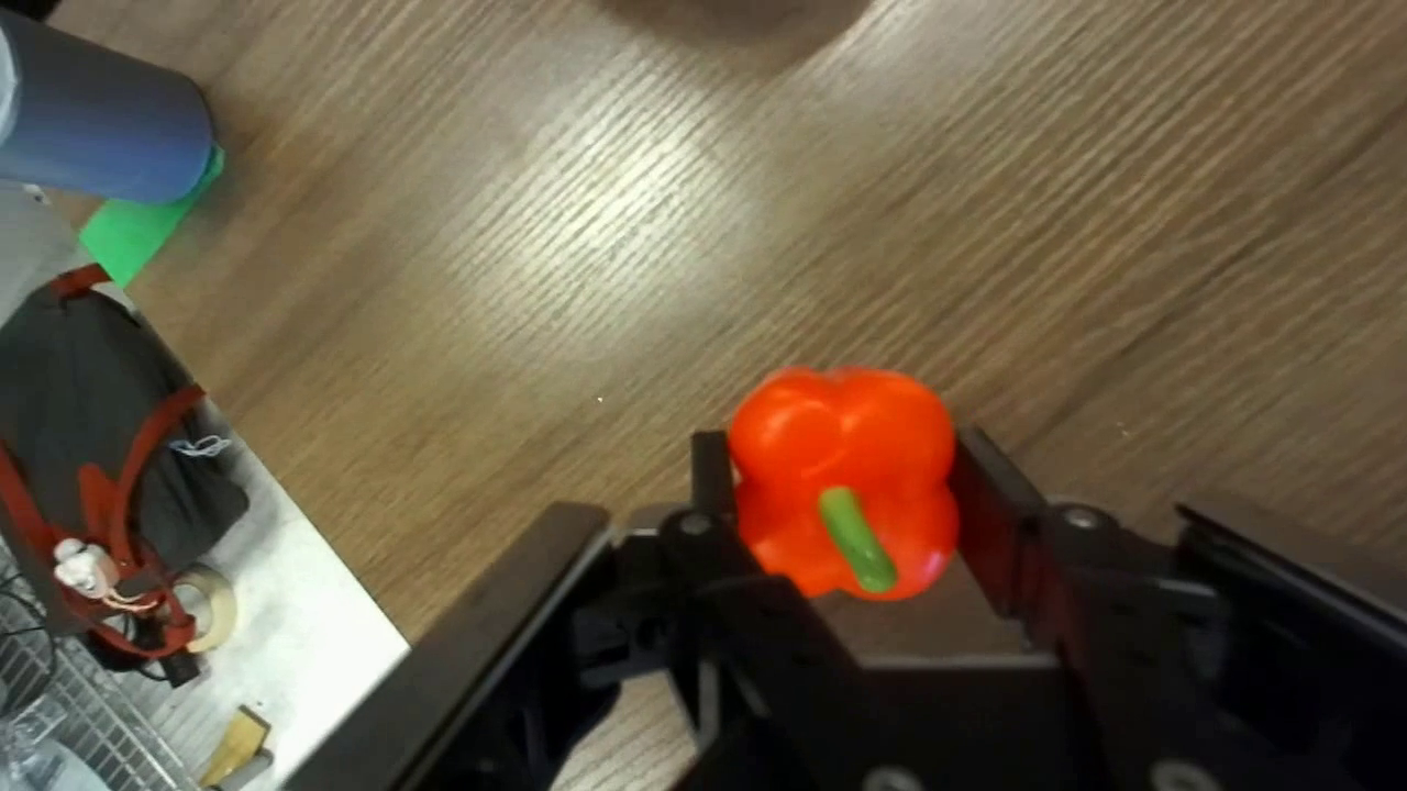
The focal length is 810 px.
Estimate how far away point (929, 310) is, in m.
0.21
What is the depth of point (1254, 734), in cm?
11.3
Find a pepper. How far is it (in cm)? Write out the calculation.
Position in the image: (842, 441)
Endpoints: (843, 368), (843, 589)
Size in the image = 589 − 368 = 221 px
Physical size ≈ 4.4 cm
Distance from the camera = focal length × physical size / size in the image = 810 × 4.4 / 221 = 16.1 cm
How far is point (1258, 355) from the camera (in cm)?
20.0
